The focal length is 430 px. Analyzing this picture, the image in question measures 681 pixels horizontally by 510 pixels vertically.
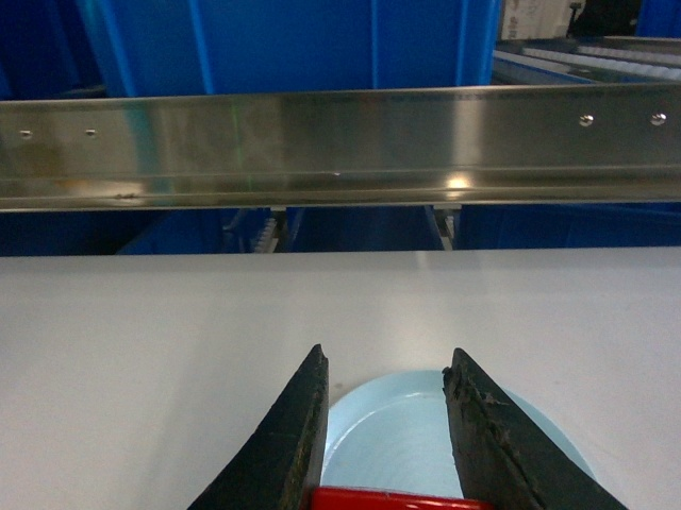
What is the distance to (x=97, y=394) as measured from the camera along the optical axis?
13.47 inches

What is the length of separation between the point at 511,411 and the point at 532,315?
35.8 centimetres

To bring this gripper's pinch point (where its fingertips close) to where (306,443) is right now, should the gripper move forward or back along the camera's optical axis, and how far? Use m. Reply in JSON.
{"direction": "back", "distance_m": 0.028}

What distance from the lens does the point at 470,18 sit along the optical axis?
32.1 centimetres

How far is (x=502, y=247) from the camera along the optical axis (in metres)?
0.728

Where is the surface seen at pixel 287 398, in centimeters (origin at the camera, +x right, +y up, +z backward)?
(-1.2, -2.5, -7.9)

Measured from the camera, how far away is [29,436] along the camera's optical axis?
313 millimetres

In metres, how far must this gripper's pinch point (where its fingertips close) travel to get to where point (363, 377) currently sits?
0.257

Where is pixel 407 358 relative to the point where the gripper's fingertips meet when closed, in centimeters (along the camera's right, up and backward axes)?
(3.9, -5.8, -26.3)

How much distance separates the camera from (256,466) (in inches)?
2.54

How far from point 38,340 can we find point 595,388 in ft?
1.582

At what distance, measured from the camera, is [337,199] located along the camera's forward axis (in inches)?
15.91

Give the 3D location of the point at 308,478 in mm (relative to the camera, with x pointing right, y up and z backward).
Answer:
(-8, -39, -78)

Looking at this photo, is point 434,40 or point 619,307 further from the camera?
point 619,307

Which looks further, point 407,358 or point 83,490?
point 407,358

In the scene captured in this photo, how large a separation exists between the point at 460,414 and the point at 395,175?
320 mm

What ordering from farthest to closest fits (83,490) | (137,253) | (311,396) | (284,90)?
(137,253), (284,90), (83,490), (311,396)

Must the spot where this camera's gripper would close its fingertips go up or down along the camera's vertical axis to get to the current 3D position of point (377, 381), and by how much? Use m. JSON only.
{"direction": "down", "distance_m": 0.065}

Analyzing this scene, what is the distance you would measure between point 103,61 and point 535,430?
1.355 feet

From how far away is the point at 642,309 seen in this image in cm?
40.6

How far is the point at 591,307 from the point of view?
410 millimetres

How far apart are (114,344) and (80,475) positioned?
0.400ft

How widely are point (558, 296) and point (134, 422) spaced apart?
0.393 meters

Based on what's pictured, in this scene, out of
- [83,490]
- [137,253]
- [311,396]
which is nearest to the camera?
[311,396]

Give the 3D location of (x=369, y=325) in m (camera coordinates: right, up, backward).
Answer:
(0.018, -0.057, -0.396)

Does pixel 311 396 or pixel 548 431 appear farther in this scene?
pixel 548 431

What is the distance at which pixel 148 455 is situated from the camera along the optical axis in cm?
30.1
